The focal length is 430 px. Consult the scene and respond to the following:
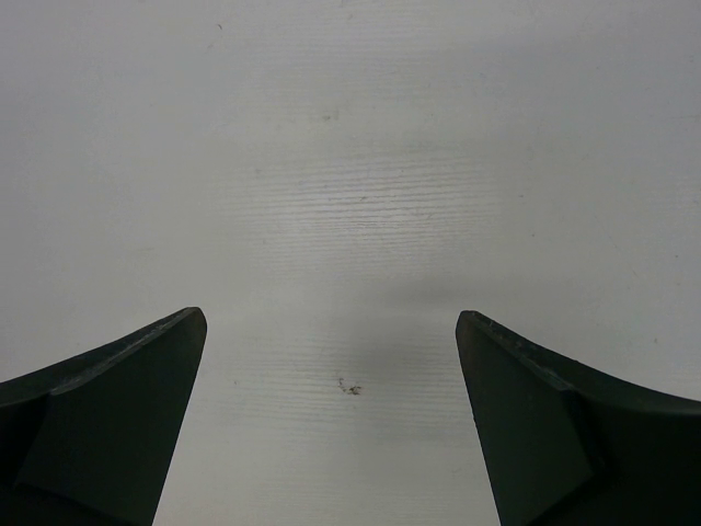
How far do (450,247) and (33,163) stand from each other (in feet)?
1.01

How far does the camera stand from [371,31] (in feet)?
0.93

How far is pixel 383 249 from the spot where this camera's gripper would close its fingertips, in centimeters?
14.2

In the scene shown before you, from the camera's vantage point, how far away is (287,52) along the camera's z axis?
289mm

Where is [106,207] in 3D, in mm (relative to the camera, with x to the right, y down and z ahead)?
(-173, -45, 307)

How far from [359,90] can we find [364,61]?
19 mm

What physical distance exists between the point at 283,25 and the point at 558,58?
182 mm

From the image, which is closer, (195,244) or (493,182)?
(493,182)

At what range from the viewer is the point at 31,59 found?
0.31 metres

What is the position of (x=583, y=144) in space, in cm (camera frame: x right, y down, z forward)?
(15.1, -8.0, 27.0)

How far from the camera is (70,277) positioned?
0.31m

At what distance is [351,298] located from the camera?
0.29 metres

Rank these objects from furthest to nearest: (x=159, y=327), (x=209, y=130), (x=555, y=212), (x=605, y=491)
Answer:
(x=209, y=130)
(x=555, y=212)
(x=159, y=327)
(x=605, y=491)

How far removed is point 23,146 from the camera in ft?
1.03

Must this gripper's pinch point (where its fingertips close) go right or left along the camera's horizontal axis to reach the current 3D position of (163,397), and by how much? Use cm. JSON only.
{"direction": "left", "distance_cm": 4.5}

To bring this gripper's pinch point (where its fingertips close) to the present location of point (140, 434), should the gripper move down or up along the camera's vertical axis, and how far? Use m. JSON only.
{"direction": "down", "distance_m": 0.023}

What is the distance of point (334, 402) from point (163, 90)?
0.25 m

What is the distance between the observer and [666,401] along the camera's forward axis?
7.2 centimetres

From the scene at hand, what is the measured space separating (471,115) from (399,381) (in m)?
0.18

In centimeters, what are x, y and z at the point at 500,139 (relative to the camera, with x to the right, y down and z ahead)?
(10.0, -8.4, 27.5)

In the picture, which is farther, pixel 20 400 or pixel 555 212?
pixel 555 212

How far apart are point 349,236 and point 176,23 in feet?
0.64

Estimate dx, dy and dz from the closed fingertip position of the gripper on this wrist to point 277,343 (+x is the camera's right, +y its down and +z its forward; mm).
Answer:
(-41, 33, 145)

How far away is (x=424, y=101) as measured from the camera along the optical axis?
28.0 cm

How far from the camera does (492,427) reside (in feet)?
0.38

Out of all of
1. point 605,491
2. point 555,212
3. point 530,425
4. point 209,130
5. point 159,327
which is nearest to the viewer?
point 605,491

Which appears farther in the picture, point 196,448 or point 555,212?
point 196,448
